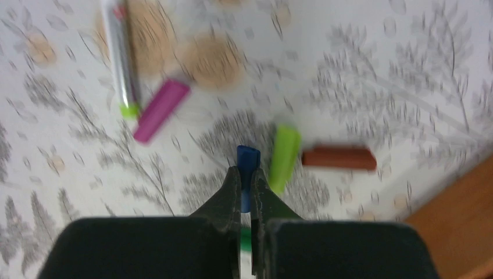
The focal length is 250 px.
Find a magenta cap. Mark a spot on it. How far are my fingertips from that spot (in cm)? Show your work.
Where the fingertips would meet: at (247, 171), depth ~ 14.9 cm
Magenta cap: at (173, 91), depth ~ 13.2 cm
Forward = object depth - fingertip depth = 13.2 - 14.9 = -1.7 cm
Right of the fingertips ~ -3.9 cm
Down from the fingertips ~ -4.4 cm
Straight-line distance = sqrt(forward**2 + right**2 + down**2) = sqrt((-1.7)**2 + (-3.9)**2 + (-4.4)**2) = 6.1 cm
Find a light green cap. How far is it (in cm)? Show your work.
Location: (288, 136)
Edges: (272, 158), (295, 162)
Size in the image = sqrt((295 - 272)**2 + (162 - 158)**2) = 23 px
True size ~ 1.3 cm
Distance from the camera = focal length * true size / size in the image = 250 * 1.3 / 23 = 14.1 cm
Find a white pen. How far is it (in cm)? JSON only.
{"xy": [115, 14], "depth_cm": 12.1}
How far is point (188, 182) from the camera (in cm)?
16.0
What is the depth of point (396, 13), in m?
0.12
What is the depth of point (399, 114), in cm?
14.3
